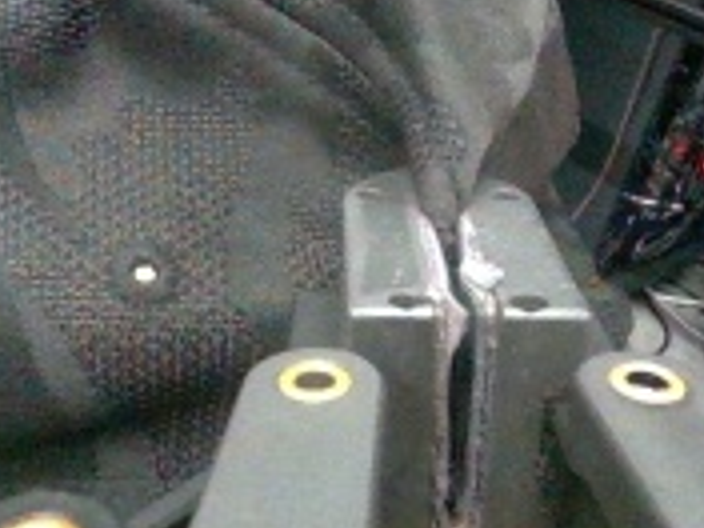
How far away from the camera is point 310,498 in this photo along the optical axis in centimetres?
6.3

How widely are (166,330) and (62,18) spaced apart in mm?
47

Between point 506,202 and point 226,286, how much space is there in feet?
0.132

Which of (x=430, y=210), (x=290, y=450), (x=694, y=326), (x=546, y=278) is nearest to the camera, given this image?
(x=290, y=450)

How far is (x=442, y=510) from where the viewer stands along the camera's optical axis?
89mm

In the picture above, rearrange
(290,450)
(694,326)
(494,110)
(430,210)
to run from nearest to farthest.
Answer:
(290,450) → (430,210) → (494,110) → (694,326)

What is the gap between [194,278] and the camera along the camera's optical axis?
120 millimetres

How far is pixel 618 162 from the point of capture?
5.162 feet

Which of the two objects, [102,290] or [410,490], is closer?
[410,490]

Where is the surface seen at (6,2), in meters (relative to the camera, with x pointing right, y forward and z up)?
(-0.049, 0.120, 0.037)

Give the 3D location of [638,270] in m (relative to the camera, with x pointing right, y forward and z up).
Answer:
(0.648, 1.984, -0.011)

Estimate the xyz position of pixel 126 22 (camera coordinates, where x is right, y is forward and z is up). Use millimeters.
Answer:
(-33, 126, 36)

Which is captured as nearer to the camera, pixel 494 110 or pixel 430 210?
pixel 430 210

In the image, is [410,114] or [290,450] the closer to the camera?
[290,450]

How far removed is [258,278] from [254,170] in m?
0.017

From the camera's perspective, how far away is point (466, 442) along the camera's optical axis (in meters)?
0.089

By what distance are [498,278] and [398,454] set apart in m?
0.020

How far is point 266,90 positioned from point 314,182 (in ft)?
0.052

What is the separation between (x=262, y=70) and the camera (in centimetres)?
12.9

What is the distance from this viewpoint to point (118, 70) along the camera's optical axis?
127mm

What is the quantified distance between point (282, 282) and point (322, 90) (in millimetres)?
30

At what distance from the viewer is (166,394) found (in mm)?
119

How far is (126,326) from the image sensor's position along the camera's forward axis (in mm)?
116
